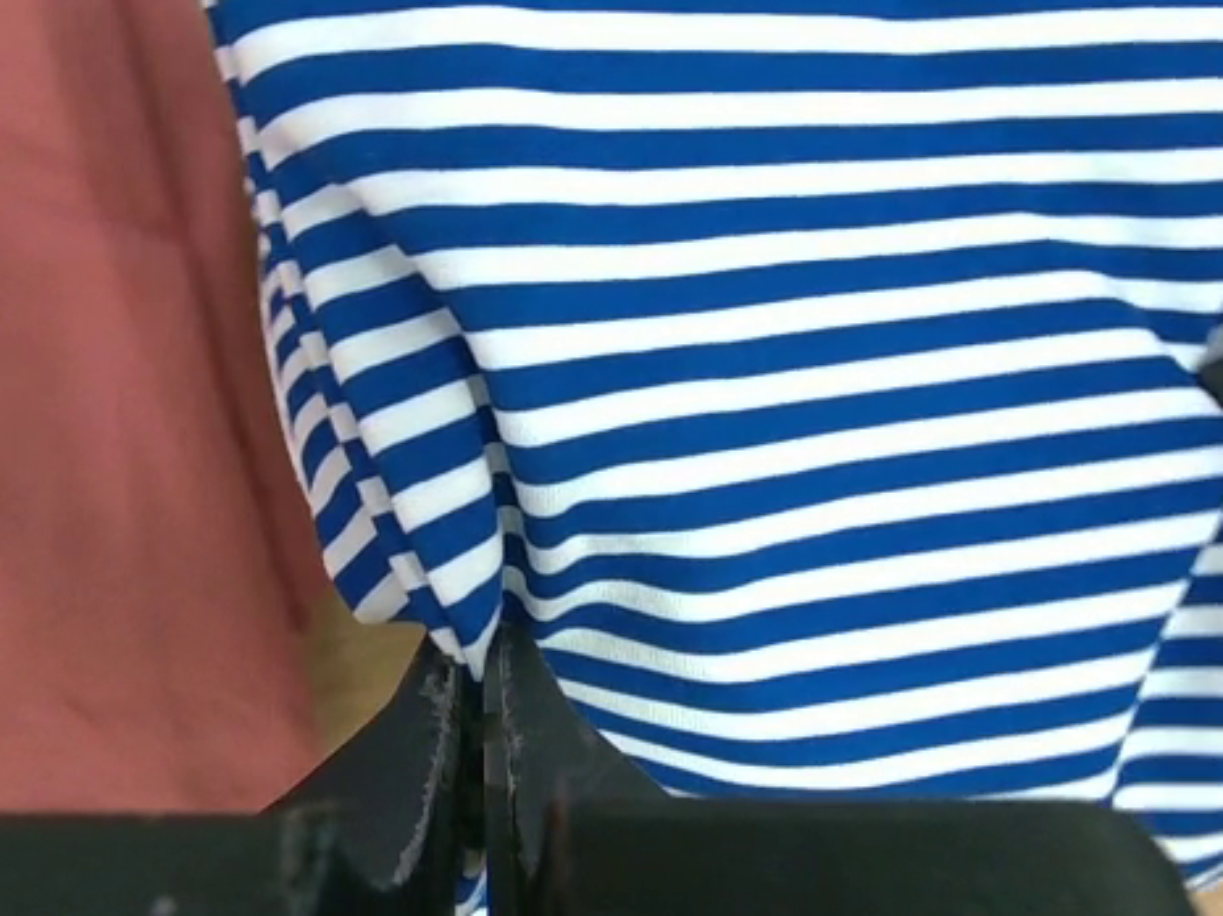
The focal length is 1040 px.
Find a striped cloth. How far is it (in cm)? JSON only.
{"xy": [756, 261], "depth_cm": 13.1}
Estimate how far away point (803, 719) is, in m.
0.143
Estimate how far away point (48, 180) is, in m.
0.199
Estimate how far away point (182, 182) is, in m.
0.207
